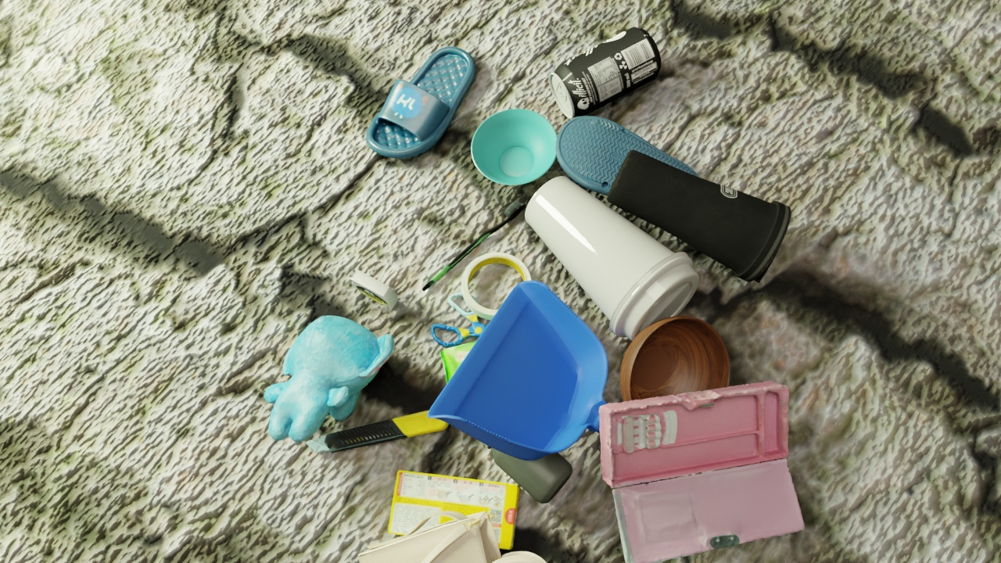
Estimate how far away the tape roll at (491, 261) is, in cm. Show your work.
Edges: (519, 258), (468, 309)
Physical span across the line of sight ≈ 9.6 cm
Span in the image = sqrt((519 - 468)^2 + (309 - 258)^2) = 72 px
Focal length ≈ 720 px
Depth = focal length * physical span / span in the image = 720 * 9.6 / 72 = 96.0 cm
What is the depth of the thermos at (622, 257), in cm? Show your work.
Edges: (556, 176), (668, 317)
Physical span across the line of sight ≈ 23.0 cm
Span in the image = sqrt((668 - 556)^2 + (317 - 176)^2) = 180 px
Depth = focal length * physical span / span in the image = 720 * 23.0 / 180 = 92.0 cm
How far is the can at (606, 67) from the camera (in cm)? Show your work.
Edges: (555, 99), (657, 46)
Physical span across the line of sight ≈ 16.4 cm
Span in the image = sqrt((657 - 555)^2 + (99 - 46)^2) = 115 px
Depth = focal length * physical span / span in the image = 720 * 16.4 / 115 = 102.7 cm
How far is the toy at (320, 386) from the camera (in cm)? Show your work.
Edges: (356, 322), (275, 440)
Physical span across the line of sight ≈ 18.0 cm
Span in the image = sqrt((356 - 275)^2 + (440 - 322)^2) = 143 px
Depth = focal length * physical span / span in the image = 720 * 18.0 / 143 = 90.6 cm
